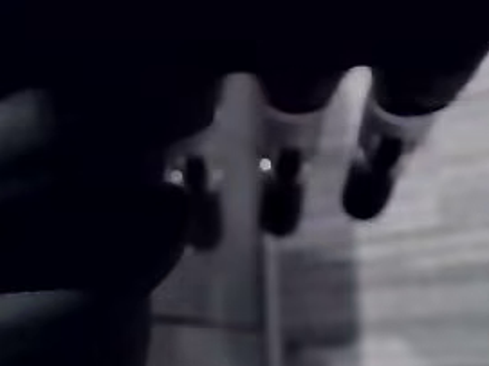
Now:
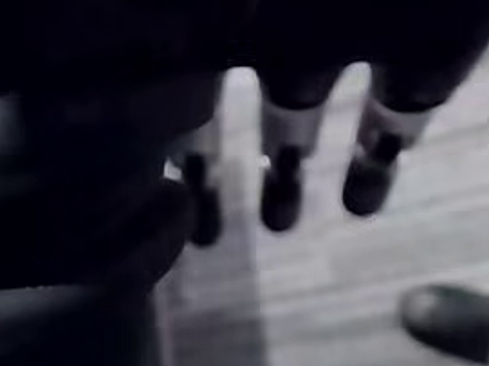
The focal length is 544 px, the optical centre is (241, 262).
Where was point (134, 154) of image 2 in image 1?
on the gripper
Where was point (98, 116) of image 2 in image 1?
on the gripper
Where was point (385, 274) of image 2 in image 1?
out of view
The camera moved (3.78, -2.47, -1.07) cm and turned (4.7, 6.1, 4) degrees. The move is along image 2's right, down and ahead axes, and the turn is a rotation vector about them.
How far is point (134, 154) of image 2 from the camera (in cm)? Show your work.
Match in image 1: it moves with the camera, so can't triangulate
Estimated depth ≈ 6.0 cm
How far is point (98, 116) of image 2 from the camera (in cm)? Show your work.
Match in image 1: it moves with the camera, so can't triangulate
Estimated depth ≈ 5.5 cm
